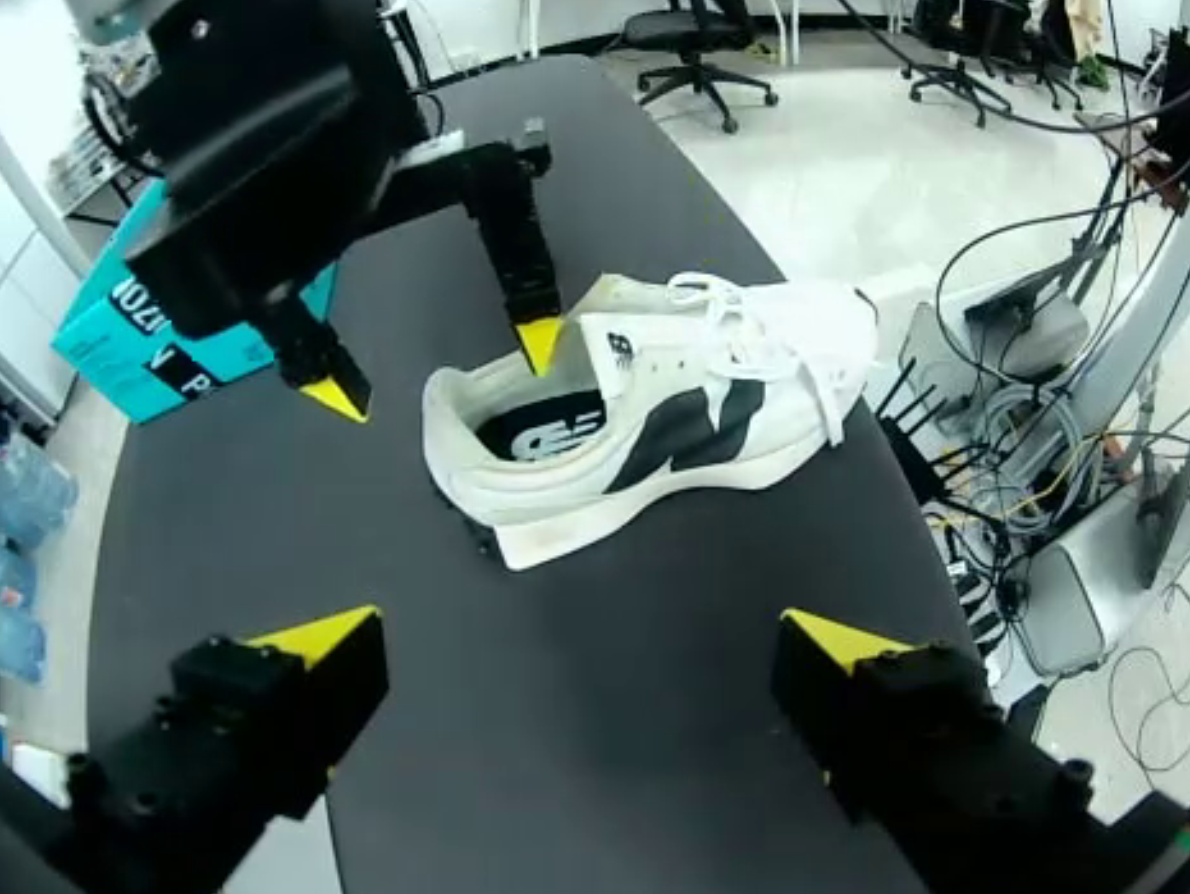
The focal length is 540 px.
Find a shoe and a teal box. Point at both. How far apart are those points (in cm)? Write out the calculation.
Shoe: pixel (664, 406), depth ≈ 26.0 cm
Teal box: pixel (147, 329), depth ≈ 38.1 cm
Offset in the image plane ≈ 44.8 cm
Depth offset = 38.1 - 26.0 = 12.1 cm
Straight-line distance = √(offset in the image plane² + depth offset²) = √(44.8² + 12.1²) = 46.4 cm
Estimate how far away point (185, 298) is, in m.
0.09
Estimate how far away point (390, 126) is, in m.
0.13
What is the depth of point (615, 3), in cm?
249.6
